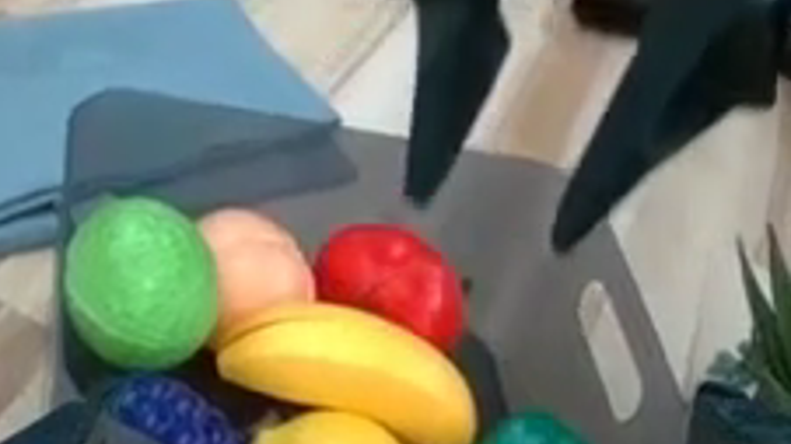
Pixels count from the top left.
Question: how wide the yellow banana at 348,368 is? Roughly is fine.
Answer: ~33 mm.

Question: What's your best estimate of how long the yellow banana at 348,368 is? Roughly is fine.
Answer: ~86 mm.

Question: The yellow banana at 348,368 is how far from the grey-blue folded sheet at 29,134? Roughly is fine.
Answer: ~176 mm.

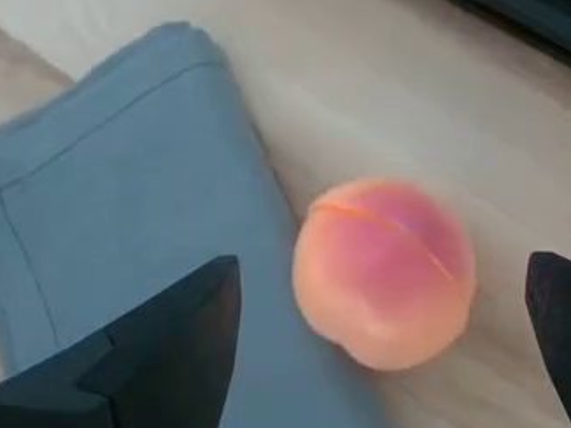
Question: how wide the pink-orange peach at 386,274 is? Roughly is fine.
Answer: ~53 mm.

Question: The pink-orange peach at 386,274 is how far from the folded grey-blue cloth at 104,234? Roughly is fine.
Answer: ~104 mm.

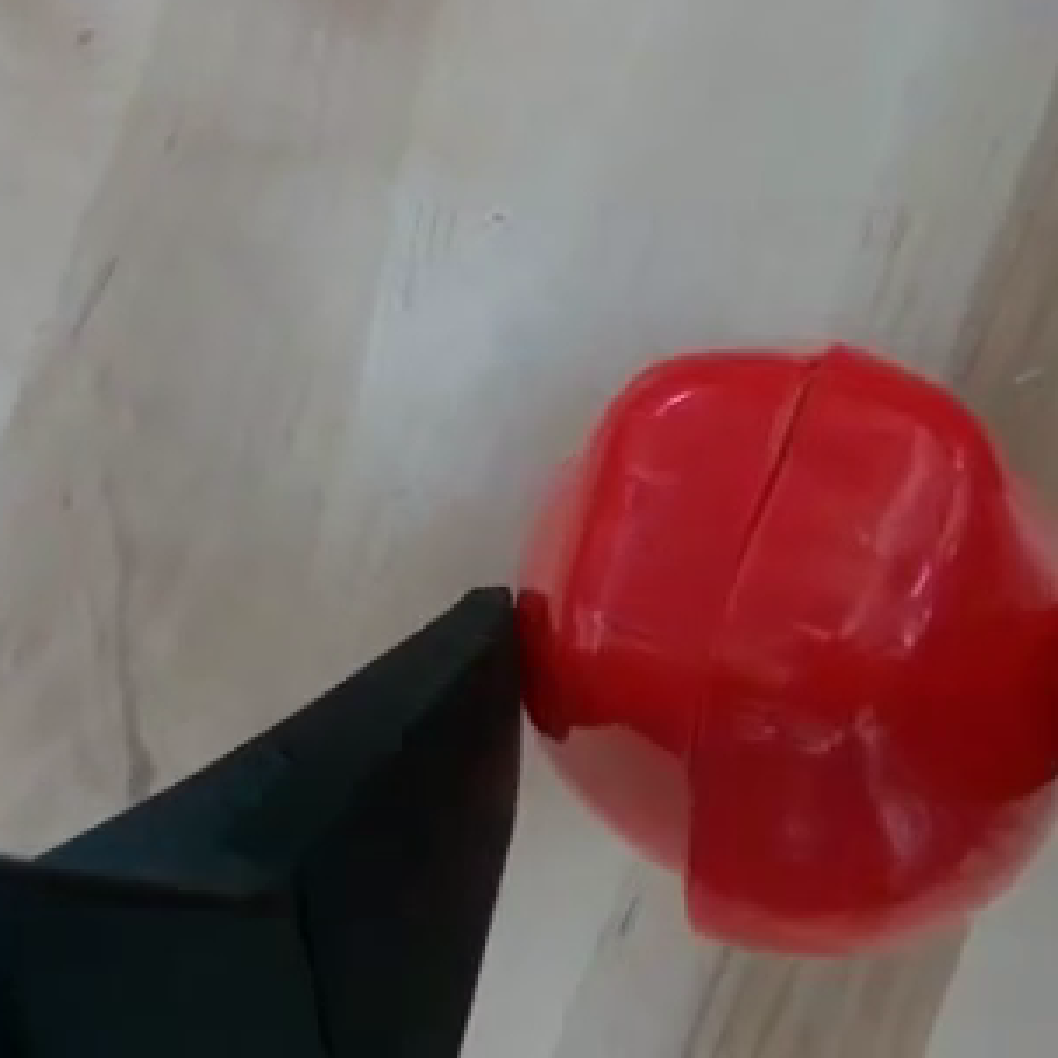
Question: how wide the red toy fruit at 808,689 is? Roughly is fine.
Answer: ~35 mm.

